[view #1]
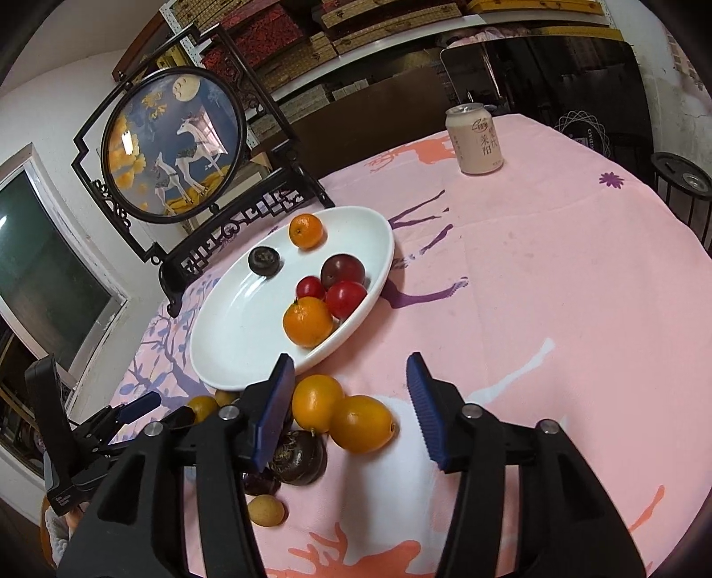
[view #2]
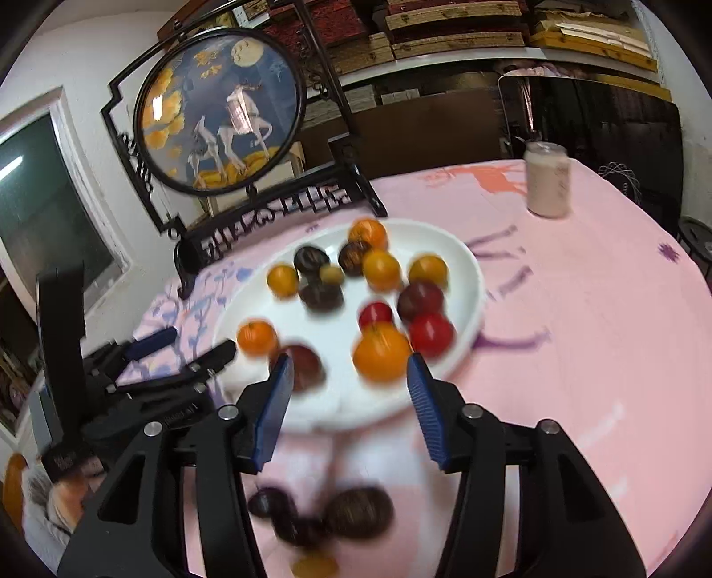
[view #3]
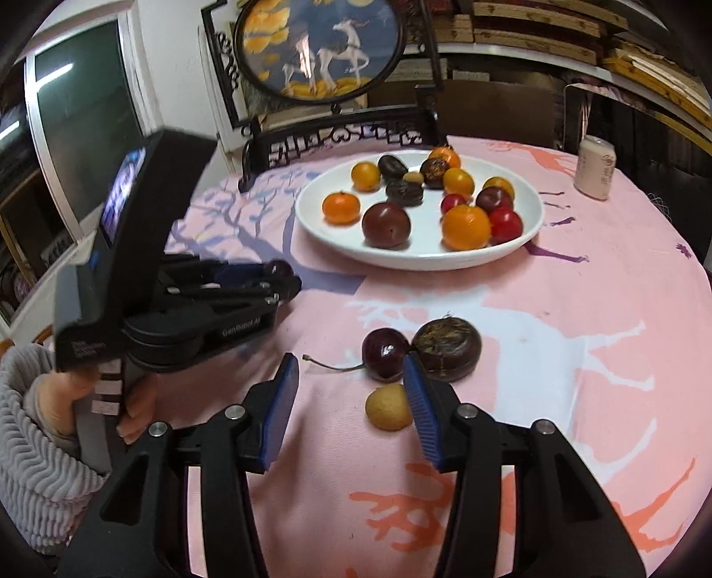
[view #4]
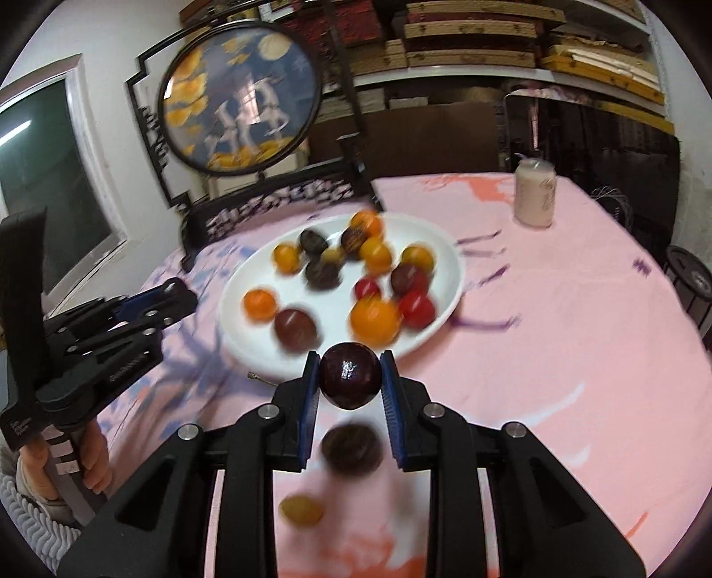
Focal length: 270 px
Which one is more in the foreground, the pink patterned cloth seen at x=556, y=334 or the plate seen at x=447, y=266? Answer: pink patterned cloth
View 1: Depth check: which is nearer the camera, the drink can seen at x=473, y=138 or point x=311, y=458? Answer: point x=311, y=458
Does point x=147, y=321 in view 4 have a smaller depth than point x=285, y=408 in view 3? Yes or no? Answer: No.
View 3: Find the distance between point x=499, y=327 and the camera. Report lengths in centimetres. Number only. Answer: 16.4
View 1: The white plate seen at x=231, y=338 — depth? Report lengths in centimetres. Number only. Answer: 29.4
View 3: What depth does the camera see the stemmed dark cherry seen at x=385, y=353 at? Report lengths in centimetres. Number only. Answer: 14.0
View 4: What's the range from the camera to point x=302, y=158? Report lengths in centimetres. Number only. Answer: 112.4
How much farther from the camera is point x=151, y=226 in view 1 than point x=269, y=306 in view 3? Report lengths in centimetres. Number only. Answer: 103.5
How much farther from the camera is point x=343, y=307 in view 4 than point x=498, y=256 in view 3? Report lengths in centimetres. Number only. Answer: 9.4
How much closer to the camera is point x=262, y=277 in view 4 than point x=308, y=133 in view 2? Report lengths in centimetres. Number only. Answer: 72.3
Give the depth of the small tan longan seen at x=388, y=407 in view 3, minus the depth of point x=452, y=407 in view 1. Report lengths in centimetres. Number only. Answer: 4.3
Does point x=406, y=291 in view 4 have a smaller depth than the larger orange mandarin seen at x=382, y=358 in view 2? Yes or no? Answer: No.
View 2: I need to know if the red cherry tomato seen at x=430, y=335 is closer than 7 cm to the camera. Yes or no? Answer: No.
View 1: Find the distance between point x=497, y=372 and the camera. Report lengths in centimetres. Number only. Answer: 14.4
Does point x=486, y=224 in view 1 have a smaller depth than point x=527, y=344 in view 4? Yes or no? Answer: No.
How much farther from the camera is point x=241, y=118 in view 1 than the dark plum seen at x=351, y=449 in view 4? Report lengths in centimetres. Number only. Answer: 24.4
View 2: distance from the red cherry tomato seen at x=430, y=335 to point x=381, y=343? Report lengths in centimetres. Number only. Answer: 3.3
